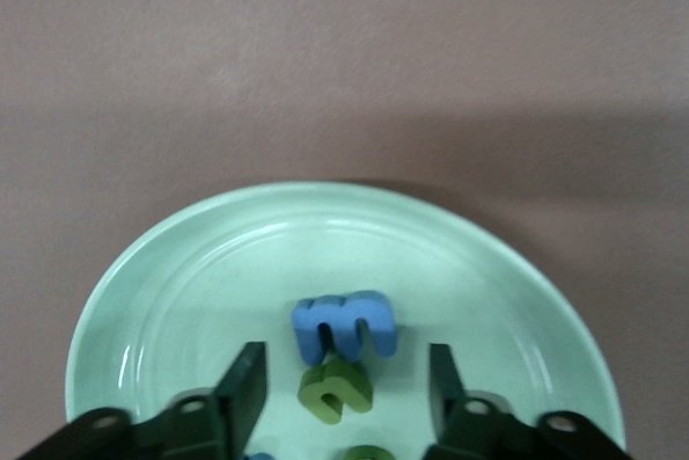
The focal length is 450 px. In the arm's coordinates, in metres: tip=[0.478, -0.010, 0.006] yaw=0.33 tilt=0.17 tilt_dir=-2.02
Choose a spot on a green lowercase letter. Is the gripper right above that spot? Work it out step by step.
Green lowercase letter: pixel (337, 388)
Where the gripper would land: (346, 381)
Gap right in the picture ≈ -0.003 m
Gap up in the picture ≈ -0.002 m
Picture right, in the arm's axes = (cos(yaw), sin(yaw)) = (cos(0.33), sin(0.33)) = (0.946, 0.324)
Picture up, in the arm's axes = (-sin(yaw), cos(yaw)) = (-0.324, 0.946)
Move = gap right × picture right + gap up × picture up = -0.003 × (0.946, 0.324) + (-0.002) × (-0.324, 0.946) = (-0.002, -0.003) m
Goal = tip + move = (0.478, -0.010) + (-0.002, -0.003) = (0.476, -0.013) m
Distance to move = √((-0.002)² + (-0.003)²) = 0.004 m
Lined up (within 0.02 m)? 0.004 < 0.02, so yes
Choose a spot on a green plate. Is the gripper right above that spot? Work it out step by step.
Green plate: pixel (152, 277)
Where the gripper would land: (346, 381)
Gap right in the picture ≈ -0.072 m
Gap up in the picture ≈ 0.037 m
Picture right, in the arm's axes = (cos(yaw), sin(yaw)) = (cos(0.33), sin(0.33)) = (0.946, 0.324)
Picture up, in the arm's axes = (-sin(yaw), cos(yaw)) = (-0.324, 0.946)
Move = gap right × picture right + gap up × picture up = -0.072 × (0.946, 0.324) + 0.037 × (-0.324, 0.946) = (-0.080, 0.012) m
Goal = tip + move = (0.478, -0.010) + (-0.080, 0.012) = (0.398, 0.002) m
Distance to move = √((-0.080)² + 0.012²) = 0.081 m
Lined up (within 0.02 m)? 0.081 ≥ 0.02, so no
